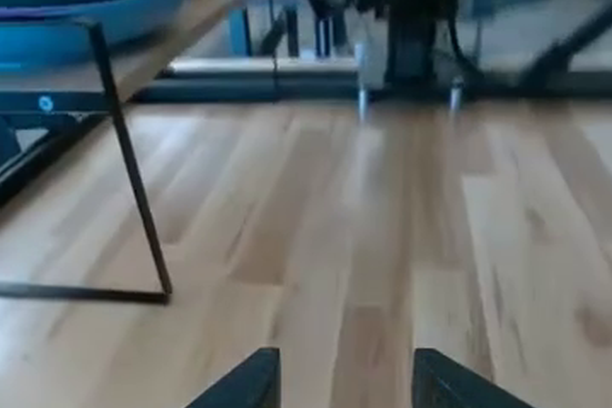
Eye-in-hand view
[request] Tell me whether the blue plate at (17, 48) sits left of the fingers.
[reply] yep
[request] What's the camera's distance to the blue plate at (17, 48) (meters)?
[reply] 0.289
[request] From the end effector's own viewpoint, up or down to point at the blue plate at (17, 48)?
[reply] up
